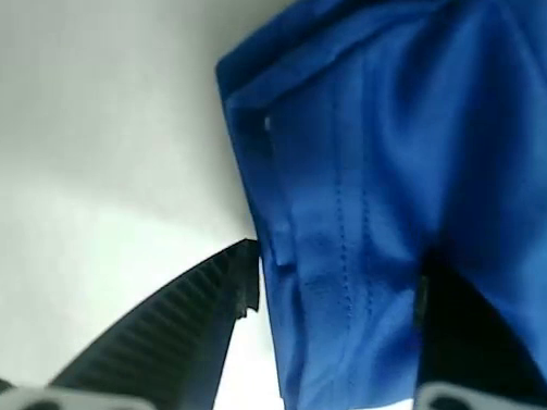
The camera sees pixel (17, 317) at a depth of 0.151m.
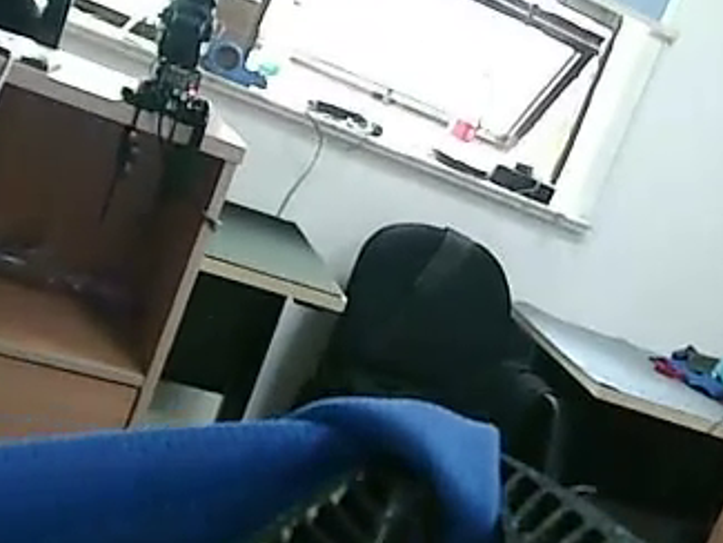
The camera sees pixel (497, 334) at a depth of 1.989m.
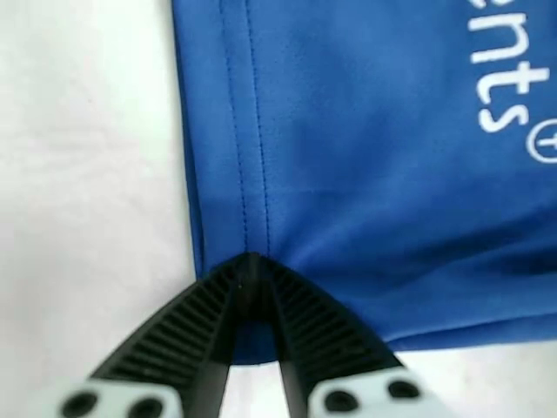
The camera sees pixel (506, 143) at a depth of 0.112m.
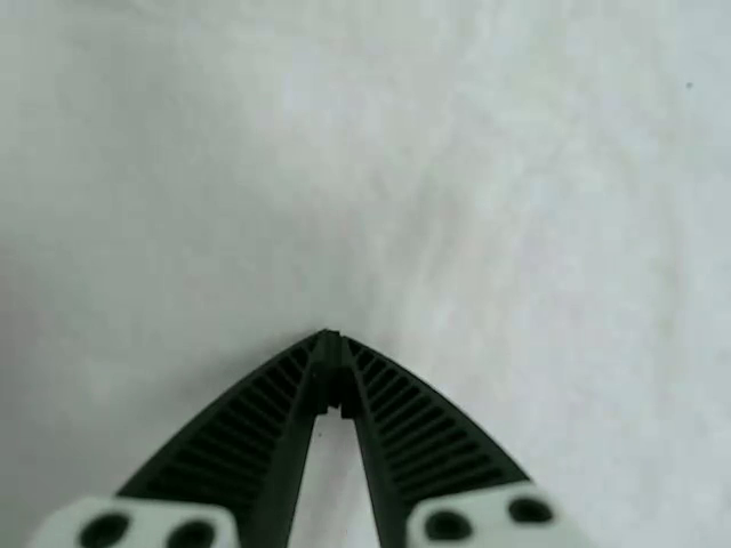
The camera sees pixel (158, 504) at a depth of 0.074m.
